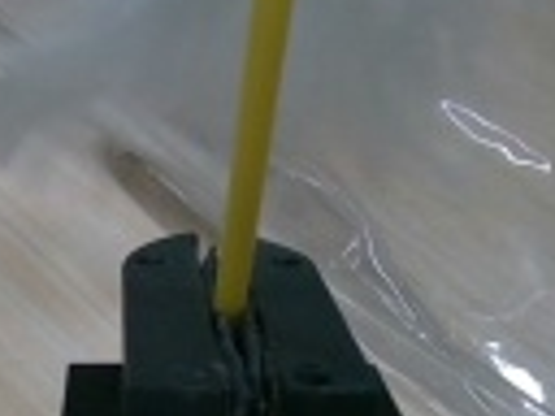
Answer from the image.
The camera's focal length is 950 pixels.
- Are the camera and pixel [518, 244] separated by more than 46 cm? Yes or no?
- no
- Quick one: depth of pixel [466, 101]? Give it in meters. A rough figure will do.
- Pixel [466, 101] appears at a camera distance of 0.35 m.
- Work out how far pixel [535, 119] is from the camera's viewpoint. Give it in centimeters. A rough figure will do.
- Relative to the camera, pixel [535, 119] sits at a depth of 35 cm.
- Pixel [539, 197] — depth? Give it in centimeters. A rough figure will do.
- Along the camera's viewing axis, pixel [539, 197] is 33 cm out.
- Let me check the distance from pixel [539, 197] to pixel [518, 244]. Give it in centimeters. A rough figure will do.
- The estimated distance from pixel [518, 244] to pixel [539, 197] is 2 cm.
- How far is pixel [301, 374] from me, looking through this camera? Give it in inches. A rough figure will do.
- The distance between the lens and pixel [301, 374] is 3 in.
